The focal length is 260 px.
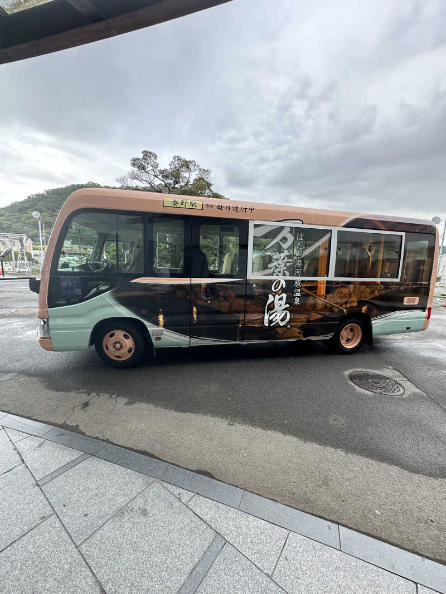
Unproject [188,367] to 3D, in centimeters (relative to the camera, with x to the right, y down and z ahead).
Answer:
(-61, 125, 459)

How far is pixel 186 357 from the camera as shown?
504 cm

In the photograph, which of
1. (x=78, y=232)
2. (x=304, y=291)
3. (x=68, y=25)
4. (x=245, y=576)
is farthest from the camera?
(x=304, y=291)

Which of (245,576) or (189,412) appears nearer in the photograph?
(245,576)

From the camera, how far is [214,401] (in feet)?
11.4

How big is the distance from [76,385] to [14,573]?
257 centimetres

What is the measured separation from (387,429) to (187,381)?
269cm

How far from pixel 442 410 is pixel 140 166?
22.1 metres

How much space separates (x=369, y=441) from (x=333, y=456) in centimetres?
56

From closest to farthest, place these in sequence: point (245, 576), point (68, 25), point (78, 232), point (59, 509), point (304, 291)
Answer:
1. point (245, 576)
2. point (59, 509)
3. point (68, 25)
4. point (78, 232)
5. point (304, 291)

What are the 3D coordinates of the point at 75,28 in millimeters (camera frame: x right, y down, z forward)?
(-1351, -2463, 2367)

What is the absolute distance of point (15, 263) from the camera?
26.3m

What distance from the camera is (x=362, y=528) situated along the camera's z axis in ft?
6.04

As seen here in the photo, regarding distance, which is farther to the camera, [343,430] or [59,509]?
[343,430]

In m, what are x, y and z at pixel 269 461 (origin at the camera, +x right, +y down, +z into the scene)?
(0.44, 1.56, 2.46)

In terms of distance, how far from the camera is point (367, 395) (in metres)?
3.77

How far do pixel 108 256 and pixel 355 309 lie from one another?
4.66 metres

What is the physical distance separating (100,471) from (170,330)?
7.65 feet

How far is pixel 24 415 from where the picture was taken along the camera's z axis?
307 centimetres

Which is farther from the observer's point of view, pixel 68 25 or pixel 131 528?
pixel 68 25

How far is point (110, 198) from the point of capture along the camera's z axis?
384 centimetres

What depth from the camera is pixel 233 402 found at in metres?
3.48

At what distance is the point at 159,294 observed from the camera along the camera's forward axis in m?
4.20
